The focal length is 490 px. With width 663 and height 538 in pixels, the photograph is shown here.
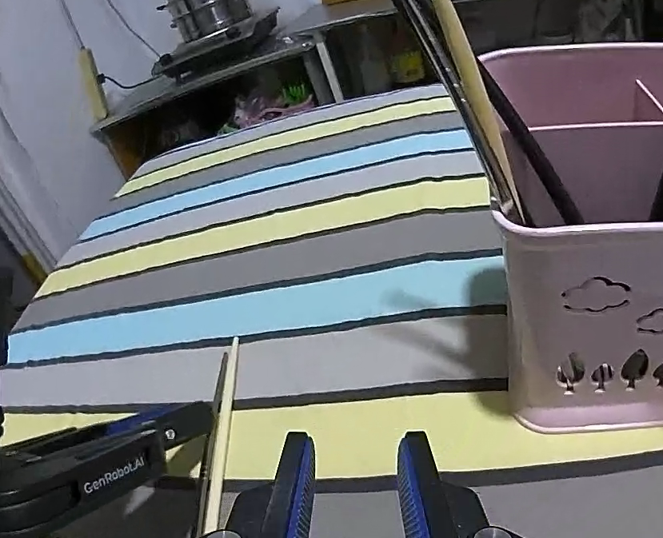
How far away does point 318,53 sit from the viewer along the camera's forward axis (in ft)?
3.939

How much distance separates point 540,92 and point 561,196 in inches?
2.38

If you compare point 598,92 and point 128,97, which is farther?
point 128,97

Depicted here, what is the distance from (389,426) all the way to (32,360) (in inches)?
13.70

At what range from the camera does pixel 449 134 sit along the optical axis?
46.1 centimetres

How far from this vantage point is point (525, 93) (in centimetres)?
19.7

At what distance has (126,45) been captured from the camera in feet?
5.017

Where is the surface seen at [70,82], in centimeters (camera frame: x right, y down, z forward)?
(-79.3, -58.9, 127.8)

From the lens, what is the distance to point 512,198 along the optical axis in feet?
0.503

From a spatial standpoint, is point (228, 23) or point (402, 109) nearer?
point (402, 109)

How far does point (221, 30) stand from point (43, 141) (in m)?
0.590

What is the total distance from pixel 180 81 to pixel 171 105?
0.521 ft

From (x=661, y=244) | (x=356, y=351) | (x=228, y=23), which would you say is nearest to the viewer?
(x=661, y=244)

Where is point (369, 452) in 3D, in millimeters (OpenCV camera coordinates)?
(18, 86, 220)

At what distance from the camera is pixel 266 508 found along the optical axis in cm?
8.6

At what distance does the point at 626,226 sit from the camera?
0.416 feet

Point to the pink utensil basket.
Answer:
[660, 284]

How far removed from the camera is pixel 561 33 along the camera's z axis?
4.399 ft
